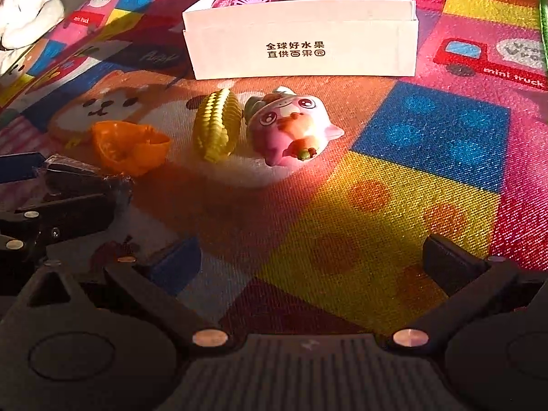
Pulling the orange bowl-shaped toy to centre it in the picture: is the trailing edge its right or left side? Answer in JSON.
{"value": "left"}

If the orange bowl-shaped toy were moved halfway toward the yellow toy corn cob, would it then be left of the yellow toy corn cob in the camera's view? Answer in JSON.
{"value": "yes"}

